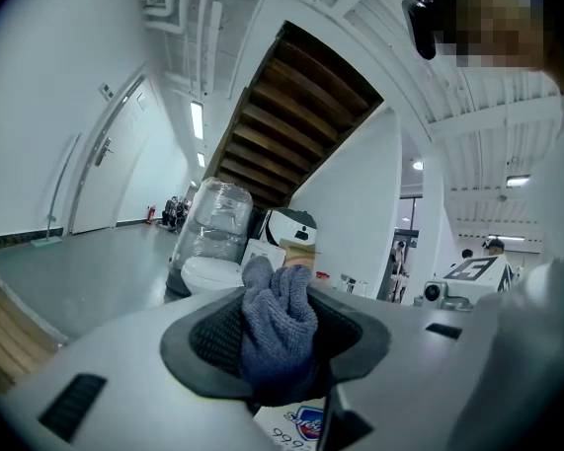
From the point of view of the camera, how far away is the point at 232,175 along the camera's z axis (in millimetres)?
2154

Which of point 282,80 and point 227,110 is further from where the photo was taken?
point 227,110

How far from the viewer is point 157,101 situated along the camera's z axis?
1.362 metres

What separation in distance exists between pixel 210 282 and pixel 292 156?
1.742 meters

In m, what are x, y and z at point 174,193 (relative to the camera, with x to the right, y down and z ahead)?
(-3.062, -0.872, 3.604)

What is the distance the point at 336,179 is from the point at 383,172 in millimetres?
628

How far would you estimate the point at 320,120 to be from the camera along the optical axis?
4.835 ft

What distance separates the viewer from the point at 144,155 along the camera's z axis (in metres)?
1.752

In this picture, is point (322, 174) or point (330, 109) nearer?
point (330, 109)

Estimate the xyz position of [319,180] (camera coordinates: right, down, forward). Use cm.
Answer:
(54.3, -65.0, 205.3)

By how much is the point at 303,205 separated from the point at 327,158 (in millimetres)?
761

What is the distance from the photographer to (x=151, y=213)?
2784 millimetres

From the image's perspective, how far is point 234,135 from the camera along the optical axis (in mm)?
1588

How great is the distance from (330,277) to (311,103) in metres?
1.829

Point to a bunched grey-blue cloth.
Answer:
(278, 324)

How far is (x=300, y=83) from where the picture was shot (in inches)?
42.98

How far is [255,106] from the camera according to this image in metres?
1.355

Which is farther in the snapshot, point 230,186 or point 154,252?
point 154,252
